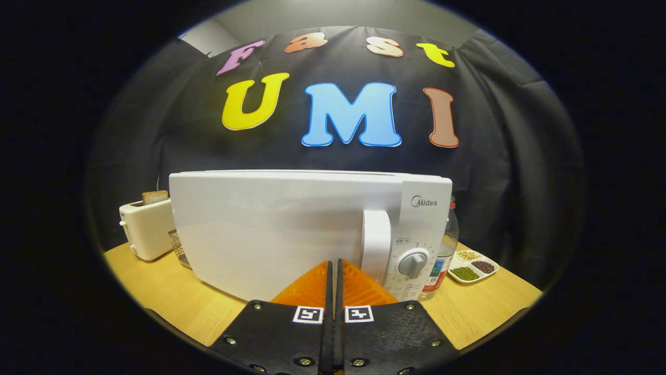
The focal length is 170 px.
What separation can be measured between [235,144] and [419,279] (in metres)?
0.725

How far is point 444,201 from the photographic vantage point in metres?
0.165

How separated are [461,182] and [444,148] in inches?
6.59

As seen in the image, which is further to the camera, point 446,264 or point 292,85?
point 292,85

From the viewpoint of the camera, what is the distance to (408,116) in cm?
52.0

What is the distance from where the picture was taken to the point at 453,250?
0.674 feet

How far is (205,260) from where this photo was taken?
0.179 metres

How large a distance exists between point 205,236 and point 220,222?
0.049m

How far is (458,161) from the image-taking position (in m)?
0.537

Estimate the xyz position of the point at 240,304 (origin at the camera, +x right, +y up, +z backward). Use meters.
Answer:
(-0.169, -0.219, -0.196)

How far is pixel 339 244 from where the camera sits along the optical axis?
6.07 inches

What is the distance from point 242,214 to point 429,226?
0.205 meters

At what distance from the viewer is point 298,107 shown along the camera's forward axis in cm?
53.5

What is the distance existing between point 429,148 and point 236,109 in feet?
2.586

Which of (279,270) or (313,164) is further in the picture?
(313,164)

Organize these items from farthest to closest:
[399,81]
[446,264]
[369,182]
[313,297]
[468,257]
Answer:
[399,81] → [468,257] → [446,264] → [369,182] → [313,297]

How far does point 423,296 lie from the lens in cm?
22.3

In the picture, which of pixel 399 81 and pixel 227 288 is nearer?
pixel 227 288

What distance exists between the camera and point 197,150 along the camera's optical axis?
1.809ft

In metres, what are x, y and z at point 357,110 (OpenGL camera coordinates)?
(0.069, 0.334, -0.526)

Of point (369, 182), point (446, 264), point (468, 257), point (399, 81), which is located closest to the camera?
point (369, 182)

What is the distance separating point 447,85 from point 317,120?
0.634m

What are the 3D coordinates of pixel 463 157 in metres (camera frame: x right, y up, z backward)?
(0.503, 0.171, -0.533)
